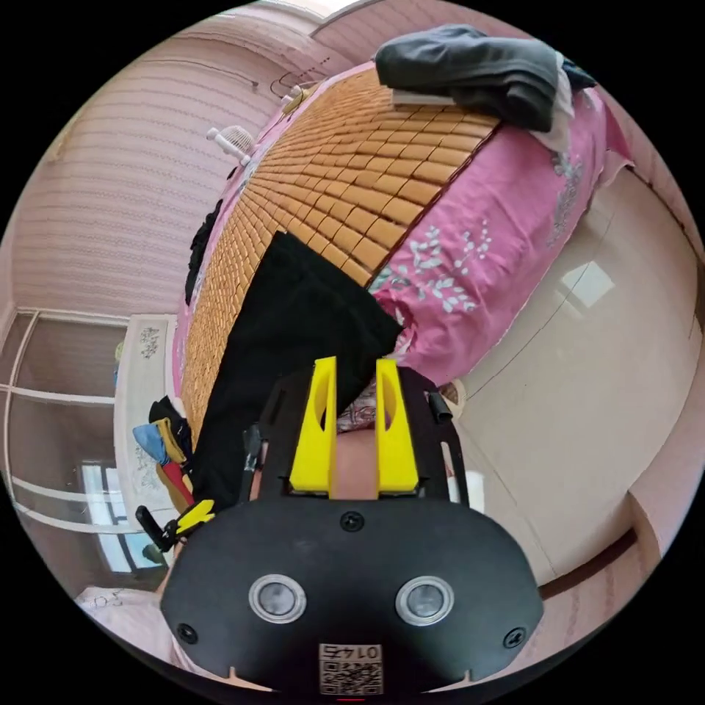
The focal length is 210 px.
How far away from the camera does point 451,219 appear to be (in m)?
0.15

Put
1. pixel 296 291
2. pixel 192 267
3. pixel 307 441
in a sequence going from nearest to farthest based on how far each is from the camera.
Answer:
pixel 307 441 → pixel 296 291 → pixel 192 267

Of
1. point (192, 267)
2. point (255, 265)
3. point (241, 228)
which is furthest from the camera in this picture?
point (192, 267)

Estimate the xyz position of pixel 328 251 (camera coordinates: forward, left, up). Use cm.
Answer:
(23.8, 3.2, 13.5)

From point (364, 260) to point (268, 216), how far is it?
1.129ft

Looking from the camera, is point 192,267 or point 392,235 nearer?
point 392,235

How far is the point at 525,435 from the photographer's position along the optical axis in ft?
1.79

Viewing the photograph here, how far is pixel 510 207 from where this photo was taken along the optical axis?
132 mm

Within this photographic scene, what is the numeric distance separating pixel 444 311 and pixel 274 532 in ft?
0.69

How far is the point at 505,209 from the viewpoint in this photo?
5.29 inches

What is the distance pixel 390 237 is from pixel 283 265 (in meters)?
0.19

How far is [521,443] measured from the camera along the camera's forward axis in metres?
0.55

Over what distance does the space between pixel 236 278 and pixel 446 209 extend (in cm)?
48.3

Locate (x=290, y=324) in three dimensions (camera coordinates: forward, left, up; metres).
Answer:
(0.269, 0.086, 0.047)

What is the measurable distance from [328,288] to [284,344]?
10.8 cm

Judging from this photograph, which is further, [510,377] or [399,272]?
[510,377]

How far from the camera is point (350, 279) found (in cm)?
20.7

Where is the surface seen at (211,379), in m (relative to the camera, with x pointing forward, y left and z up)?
(0.543, 0.439, -0.062)

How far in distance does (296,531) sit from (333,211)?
315 millimetres

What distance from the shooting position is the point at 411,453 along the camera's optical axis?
6.7 cm

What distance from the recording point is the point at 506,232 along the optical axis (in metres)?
0.14

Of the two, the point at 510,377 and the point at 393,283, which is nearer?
the point at 393,283

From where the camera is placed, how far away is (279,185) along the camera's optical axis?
1.226 ft
